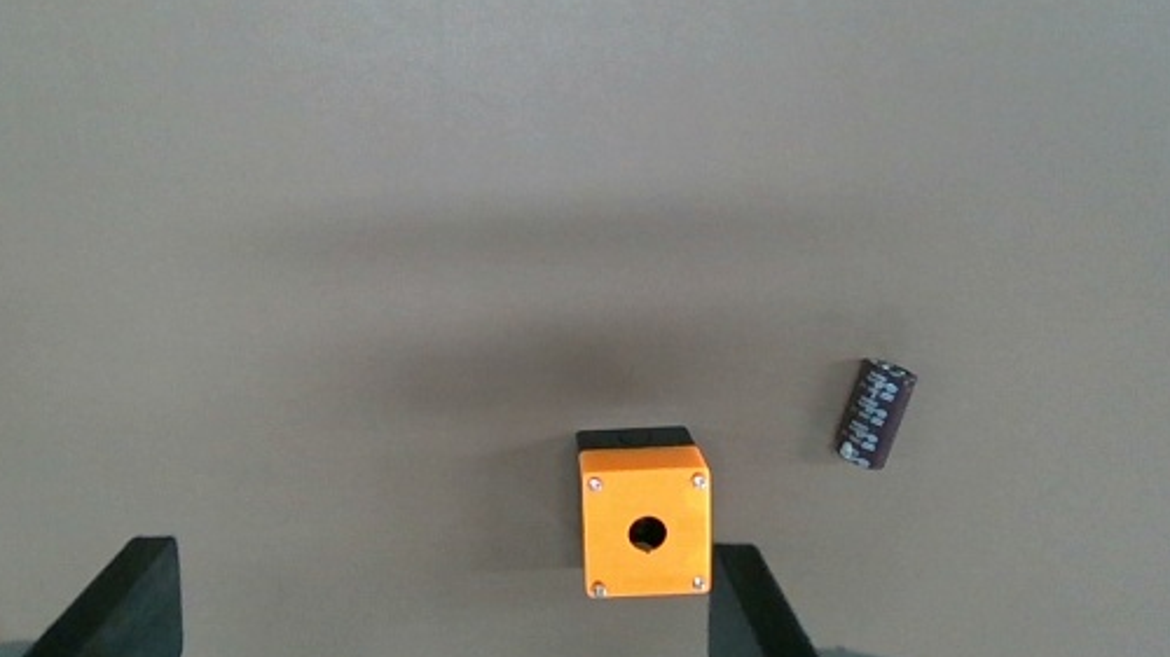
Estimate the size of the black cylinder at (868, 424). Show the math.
Real size ≈ 6.6 cm
Opposite edges: (854, 463), (892, 362)
Apparent size = sqrt((892 - 854)^2 + (463 - 362)^2) = 108 px
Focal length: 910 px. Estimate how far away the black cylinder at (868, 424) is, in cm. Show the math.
Depth = focal length * real size / apparent size = 910 * 6.6 / 108 = 55.6 cm
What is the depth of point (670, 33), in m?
0.53
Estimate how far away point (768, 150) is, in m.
0.54
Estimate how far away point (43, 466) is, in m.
0.58
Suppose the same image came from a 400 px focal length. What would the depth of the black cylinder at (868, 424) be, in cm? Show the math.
Depth = focal length * real size / apparent size = 400 * 6.6 / 108 = 24.4 cm
